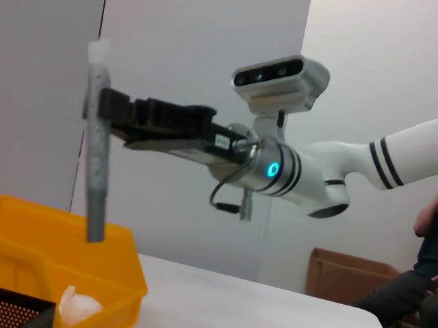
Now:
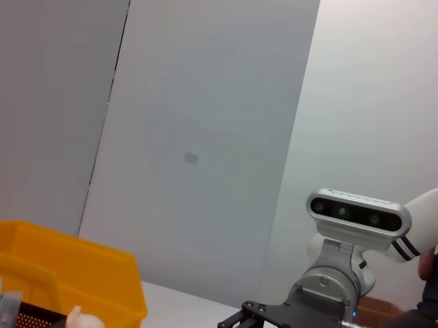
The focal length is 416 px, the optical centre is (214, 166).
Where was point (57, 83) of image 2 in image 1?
[35, 44]
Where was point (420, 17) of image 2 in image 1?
out of view
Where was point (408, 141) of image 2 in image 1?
[405, 102]
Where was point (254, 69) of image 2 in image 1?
[251, 25]
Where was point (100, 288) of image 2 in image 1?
[96, 265]
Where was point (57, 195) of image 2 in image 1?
[45, 168]
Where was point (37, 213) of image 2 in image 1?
[24, 188]
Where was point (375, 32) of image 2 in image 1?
out of view
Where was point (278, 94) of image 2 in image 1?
[277, 52]
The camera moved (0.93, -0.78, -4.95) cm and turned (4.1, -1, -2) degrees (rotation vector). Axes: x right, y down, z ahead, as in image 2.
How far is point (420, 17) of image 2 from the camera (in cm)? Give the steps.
In image 1: out of view, so can't triangulate
Depth ≈ 249.1 cm
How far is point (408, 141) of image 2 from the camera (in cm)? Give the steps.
In image 1: (405, 102)
Lens distortion: small
With the camera's turn undone = (405, 102) rotated by (-4.1, 1, 2) degrees = (414, 139)
Disparity in x = 414 − 408 = 6 px, too small to triangulate
Depth ≈ 251.8 cm
